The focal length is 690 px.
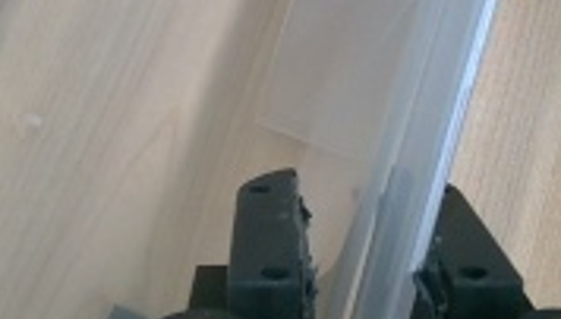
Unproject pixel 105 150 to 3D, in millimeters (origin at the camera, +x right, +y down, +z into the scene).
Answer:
(-44, -2, 175)

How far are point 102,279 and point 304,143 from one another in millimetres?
62

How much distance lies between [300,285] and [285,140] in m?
0.101

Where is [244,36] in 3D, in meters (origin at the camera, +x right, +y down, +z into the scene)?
(-0.010, -0.032, 0.188)

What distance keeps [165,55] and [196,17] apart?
0.54 inches

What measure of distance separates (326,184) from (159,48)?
0.056 meters

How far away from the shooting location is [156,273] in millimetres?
169

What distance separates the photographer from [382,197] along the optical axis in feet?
0.298

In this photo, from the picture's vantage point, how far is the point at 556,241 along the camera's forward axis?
0.186 metres

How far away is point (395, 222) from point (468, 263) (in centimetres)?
1.1

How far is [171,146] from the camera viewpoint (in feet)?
0.584

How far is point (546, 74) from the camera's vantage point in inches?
7.82

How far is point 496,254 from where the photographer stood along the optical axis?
8.7 cm

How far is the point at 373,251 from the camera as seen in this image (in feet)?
0.296

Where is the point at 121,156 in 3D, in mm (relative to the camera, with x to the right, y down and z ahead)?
(-40, 0, 175)

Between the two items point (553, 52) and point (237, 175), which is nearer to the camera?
point (237, 175)

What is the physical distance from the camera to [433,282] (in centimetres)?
8.4

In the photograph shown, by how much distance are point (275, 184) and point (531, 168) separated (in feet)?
0.334

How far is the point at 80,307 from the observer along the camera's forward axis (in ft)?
0.540
